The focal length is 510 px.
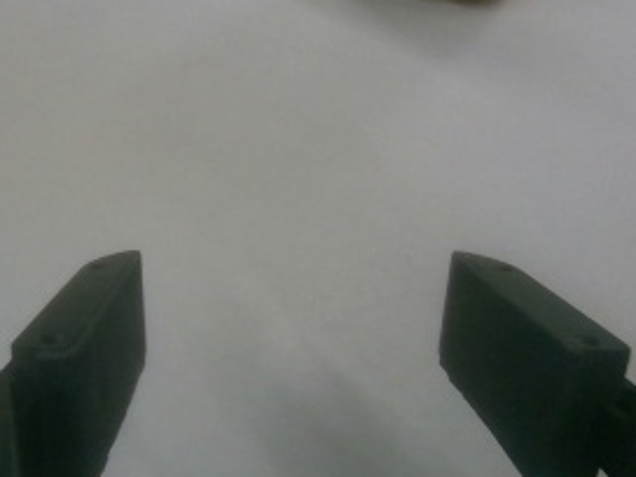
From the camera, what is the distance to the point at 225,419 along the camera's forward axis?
138 mm

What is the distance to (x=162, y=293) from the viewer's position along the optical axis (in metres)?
0.16

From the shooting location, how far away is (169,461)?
0.13 meters

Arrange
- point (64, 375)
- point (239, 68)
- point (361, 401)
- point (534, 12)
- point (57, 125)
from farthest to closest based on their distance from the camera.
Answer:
point (534, 12) > point (239, 68) > point (57, 125) > point (361, 401) > point (64, 375)

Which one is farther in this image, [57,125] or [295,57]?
[295,57]

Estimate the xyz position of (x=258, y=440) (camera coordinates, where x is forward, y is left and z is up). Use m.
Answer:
(0.136, 0.016, -0.055)

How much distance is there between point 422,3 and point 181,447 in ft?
0.78

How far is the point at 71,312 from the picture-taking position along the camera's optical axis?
0.237 ft

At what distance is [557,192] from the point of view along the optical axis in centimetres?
19.7

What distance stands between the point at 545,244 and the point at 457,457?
0.267ft

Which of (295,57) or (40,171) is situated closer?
(40,171)

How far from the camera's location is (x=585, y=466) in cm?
7.6

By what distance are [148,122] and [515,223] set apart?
146 mm

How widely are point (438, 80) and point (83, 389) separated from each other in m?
0.21

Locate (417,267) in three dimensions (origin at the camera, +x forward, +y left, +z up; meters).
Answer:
(0.173, -0.032, -0.010)

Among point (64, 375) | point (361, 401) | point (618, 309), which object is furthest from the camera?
point (618, 309)

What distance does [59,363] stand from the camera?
0.06 metres

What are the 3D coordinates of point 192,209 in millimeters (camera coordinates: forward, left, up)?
(181, 46, 11)

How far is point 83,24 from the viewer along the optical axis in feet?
0.81

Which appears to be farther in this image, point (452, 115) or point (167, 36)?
point (167, 36)

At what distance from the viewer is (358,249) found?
0.18 m

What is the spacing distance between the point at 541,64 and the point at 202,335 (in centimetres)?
19.3

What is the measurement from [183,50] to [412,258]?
0.486ft
